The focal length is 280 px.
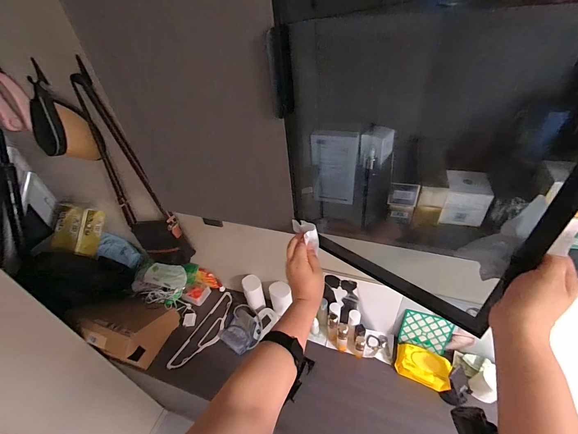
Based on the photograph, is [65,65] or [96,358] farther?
[96,358]

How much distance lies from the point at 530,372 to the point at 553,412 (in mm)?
34

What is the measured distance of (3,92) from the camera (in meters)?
1.007

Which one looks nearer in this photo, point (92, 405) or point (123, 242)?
point (92, 405)

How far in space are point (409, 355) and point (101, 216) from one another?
150.4 centimetres

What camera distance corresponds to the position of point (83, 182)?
127.0 centimetres

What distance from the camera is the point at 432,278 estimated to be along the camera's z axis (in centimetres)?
76.5

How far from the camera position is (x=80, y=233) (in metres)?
1.302

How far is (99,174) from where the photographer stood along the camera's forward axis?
4.223ft

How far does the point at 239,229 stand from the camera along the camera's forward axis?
1485 millimetres

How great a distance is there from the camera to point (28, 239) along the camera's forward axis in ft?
4.513

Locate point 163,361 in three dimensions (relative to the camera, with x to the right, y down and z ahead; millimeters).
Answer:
(-569, 656, 1283)

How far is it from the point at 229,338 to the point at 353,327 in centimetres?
54.8

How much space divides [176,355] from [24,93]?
1.203 meters

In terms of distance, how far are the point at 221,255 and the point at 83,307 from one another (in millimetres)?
644

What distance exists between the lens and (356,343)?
3.816 feet

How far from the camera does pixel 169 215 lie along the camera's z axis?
1184 mm

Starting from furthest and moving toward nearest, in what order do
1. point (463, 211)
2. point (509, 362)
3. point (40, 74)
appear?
1. point (40, 74)
2. point (463, 211)
3. point (509, 362)

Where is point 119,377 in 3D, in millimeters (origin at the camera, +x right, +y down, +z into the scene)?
(-723, 681, 1203)

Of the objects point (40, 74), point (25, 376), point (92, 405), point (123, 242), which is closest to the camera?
point (40, 74)

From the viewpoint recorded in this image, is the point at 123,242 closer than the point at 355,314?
No

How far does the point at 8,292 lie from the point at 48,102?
62.9 cm

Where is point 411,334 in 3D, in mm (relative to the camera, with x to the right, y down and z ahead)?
(503, 481, 1158)
